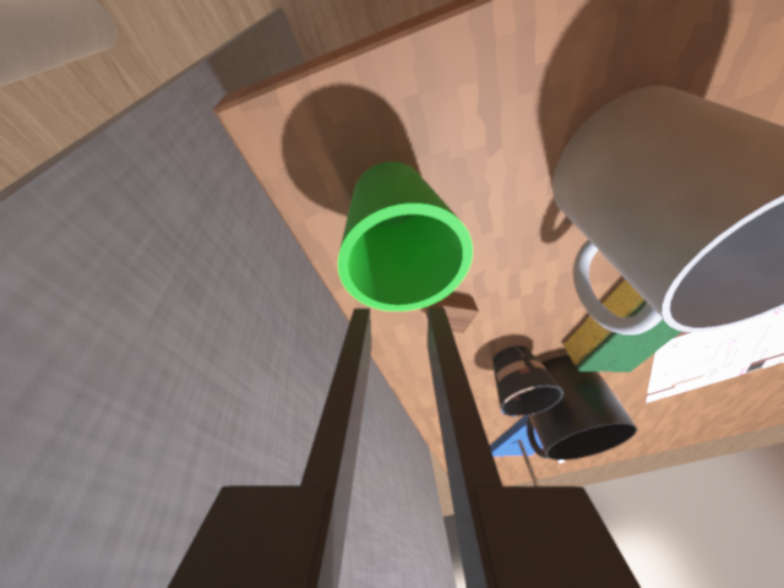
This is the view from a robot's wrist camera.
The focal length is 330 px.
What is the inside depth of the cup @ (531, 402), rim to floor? 51 mm
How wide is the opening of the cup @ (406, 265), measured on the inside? 57 mm
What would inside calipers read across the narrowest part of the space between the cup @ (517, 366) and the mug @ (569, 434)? 8 mm
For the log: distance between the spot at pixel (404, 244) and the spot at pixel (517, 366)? 191 mm
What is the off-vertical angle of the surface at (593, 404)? 1°
